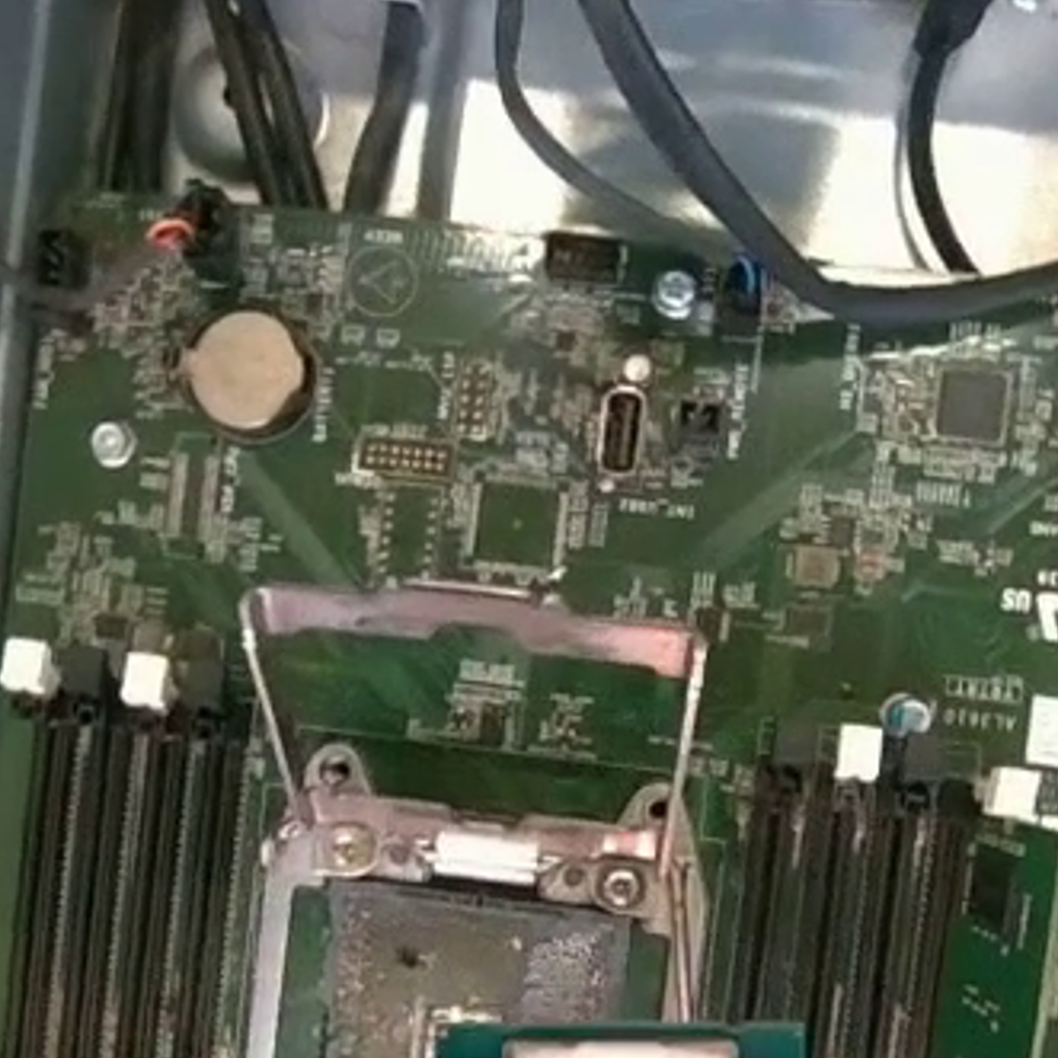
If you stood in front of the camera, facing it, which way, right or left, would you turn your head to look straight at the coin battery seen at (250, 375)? right
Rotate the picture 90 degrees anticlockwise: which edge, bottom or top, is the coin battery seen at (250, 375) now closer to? bottom
